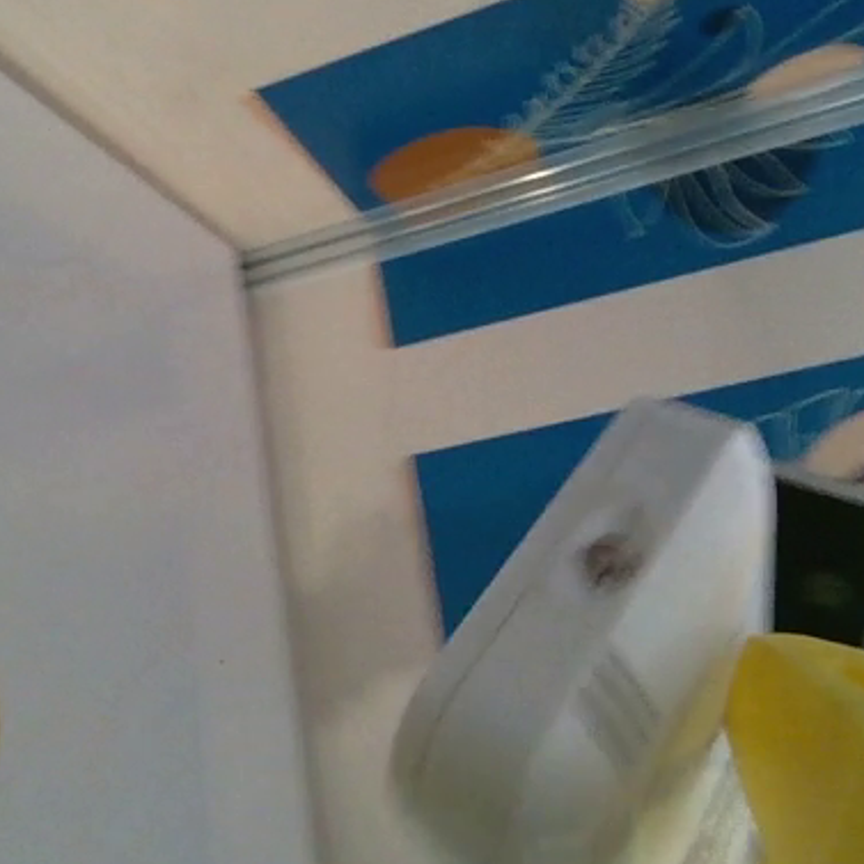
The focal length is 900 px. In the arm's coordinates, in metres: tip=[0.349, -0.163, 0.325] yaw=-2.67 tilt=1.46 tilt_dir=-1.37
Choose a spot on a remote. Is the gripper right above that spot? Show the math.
Remote: at (619, 626)
Going straight down, the gripper lands at: (359, 682)
Error right in the image ≈ -0.006 m, ignoring height (the point only appears right of the landing spot because of the viewpoint)
Error up in the image ≈ -0.004 m
Image right, in the arm's axes = (cos(yaw), sin(yaw)) = (cos(-2.67), sin(-2.67)) = (-0.891, -0.454)
Image up, in the arm's axes = (-sin(yaw), cos(yaw)) = (0.454, -0.891)
Move = error right × image right + error up × image up = -0.006 × (-0.891, -0.454) + (-0.004) × (0.454, -0.891) = (0.004, 0.006) m
New position = tip + move = (0.349, -0.163) + (0.004, 0.006) = (0.353, -0.157) m
Length of the move = √(0.004² + 0.006²) = 0.007 m
Lined up (within 0.02 m)? 0.007 < 0.02, so yes
